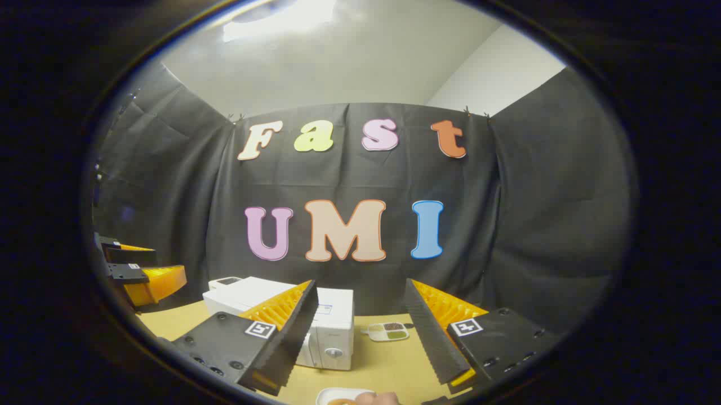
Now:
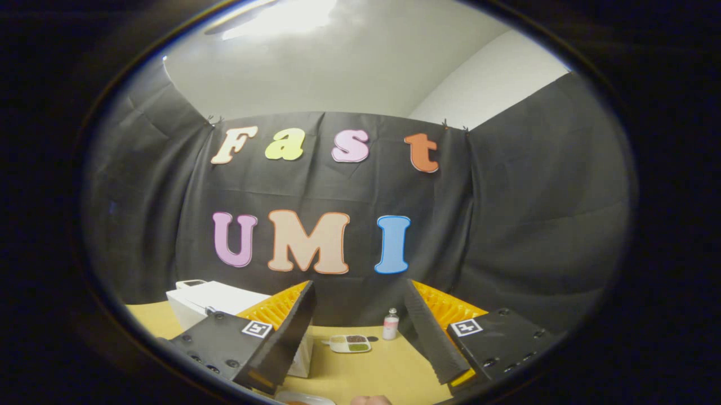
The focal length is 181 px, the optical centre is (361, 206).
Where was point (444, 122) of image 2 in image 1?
[465, 109]
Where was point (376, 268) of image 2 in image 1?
[412, 253]
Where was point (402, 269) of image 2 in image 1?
[437, 254]
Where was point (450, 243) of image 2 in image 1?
[481, 227]
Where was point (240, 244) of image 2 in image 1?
[275, 238]
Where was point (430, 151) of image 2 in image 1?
[457, 137]
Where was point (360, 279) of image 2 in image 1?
[397, 265]
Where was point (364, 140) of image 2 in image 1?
[392, 129]
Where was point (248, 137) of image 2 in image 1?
[273, 132]
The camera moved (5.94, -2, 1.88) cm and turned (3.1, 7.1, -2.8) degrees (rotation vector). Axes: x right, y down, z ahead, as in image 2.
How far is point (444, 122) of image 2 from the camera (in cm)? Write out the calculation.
Match in image 1: (465, 109)
Lens distortion: too large to triangulate
Estimated depth ≈ 101.6 cm
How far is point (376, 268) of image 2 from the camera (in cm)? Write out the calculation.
Match in image 1: (412, 253)
Lens distortion: too large to triangulate
Estimated depth ≈ 76.7 cm
